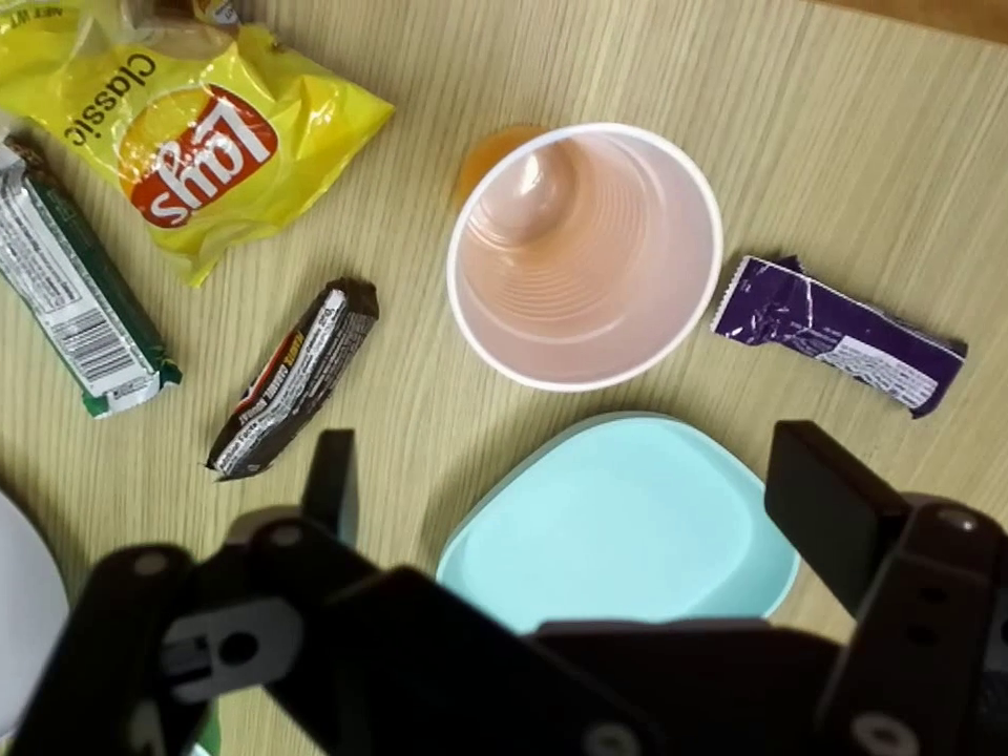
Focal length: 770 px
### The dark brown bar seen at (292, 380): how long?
Roughly 4.9in.

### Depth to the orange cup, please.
The camera is 13.1in from the orange cup.

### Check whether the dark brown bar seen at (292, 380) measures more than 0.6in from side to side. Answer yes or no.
Yes

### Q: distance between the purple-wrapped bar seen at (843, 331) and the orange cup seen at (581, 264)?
5.6in or so.

